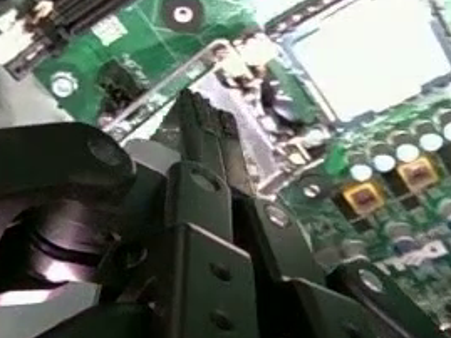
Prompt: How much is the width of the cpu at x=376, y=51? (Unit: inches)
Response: 1.3

